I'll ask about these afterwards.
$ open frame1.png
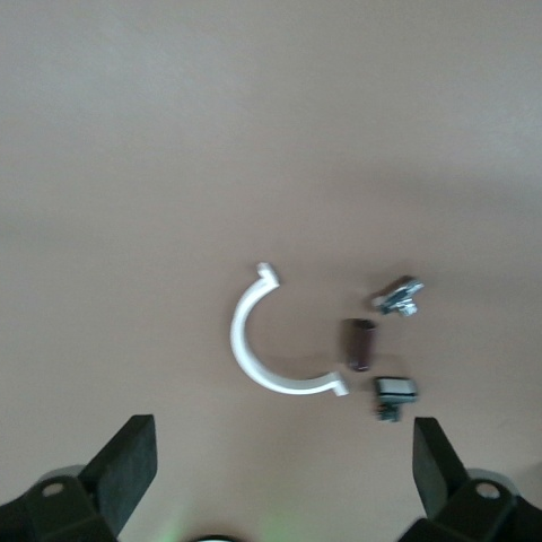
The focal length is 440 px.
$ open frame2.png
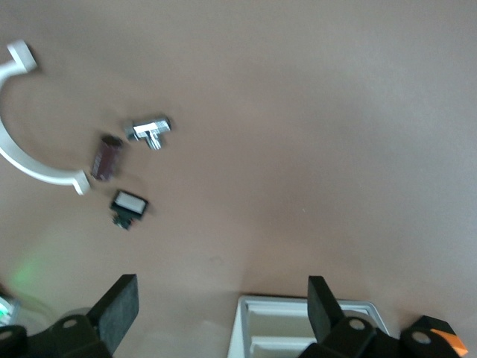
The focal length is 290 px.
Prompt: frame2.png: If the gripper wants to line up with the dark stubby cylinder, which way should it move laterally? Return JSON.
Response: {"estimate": "left"}

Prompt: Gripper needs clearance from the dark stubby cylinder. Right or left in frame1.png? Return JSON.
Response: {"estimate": "left"}

